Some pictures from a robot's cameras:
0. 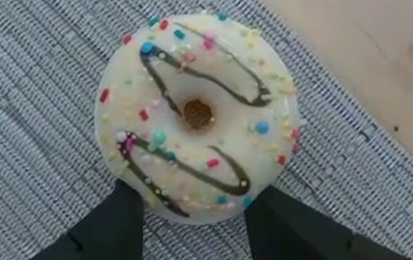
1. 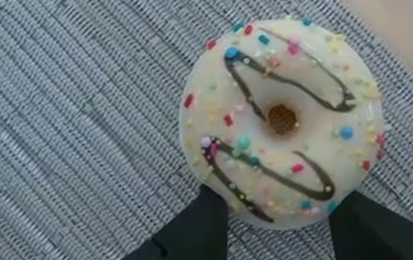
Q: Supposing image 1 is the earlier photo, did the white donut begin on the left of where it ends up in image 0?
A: no
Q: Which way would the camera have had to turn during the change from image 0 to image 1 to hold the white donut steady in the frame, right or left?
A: right
